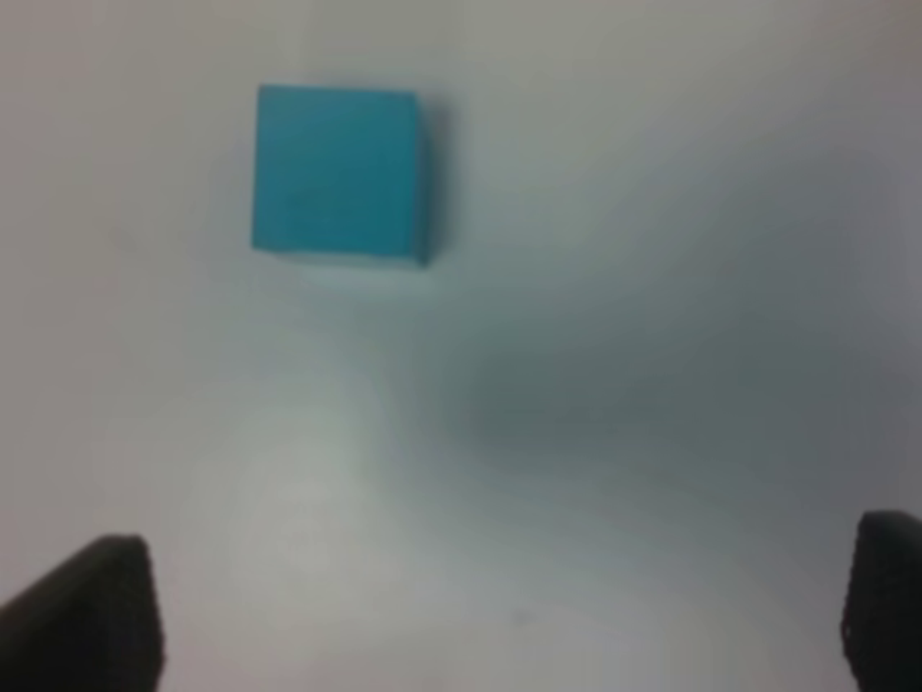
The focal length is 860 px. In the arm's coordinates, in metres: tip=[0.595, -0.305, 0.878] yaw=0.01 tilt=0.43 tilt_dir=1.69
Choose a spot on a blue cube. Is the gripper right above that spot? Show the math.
Blue cube: pixel (342, 173)
Going straight down, the gripper lands at: (494, 477)
Gap right in the image ≈ -0.037 m
Gap up in the image ≈ 0.077 m
Image right, in the arm's axes = (cos(yaw), sin(yaw)) = (cos(0.01), sin(0.01)) = (1.000, 0.010)
Image up, in the arm's axes = (-sin(yaw), cos(yaw)) = (-0.010, 1.000)
Move = gap right × image right + gap up × image up = -0.037 × (1.000, 0.010) + 0.077 × (-0.010, 1.000) = (-0.038, 0.077) m
Goal = tip + move = (0.595, -0.305) + (-0.038, 0.077) = (0.557, -0.228) m
Length of the move = √((-0.038)² + 0.077²) = 0.086 m
Lined up (within 0.02 m)? 0.086 ≥ 0.02, so no
